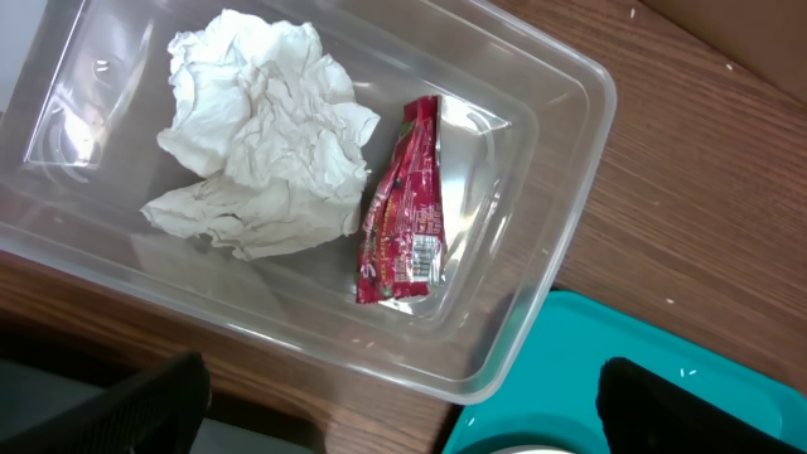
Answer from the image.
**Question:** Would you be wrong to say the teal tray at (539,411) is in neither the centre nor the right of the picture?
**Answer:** yes

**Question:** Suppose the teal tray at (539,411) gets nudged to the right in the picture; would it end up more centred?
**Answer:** no

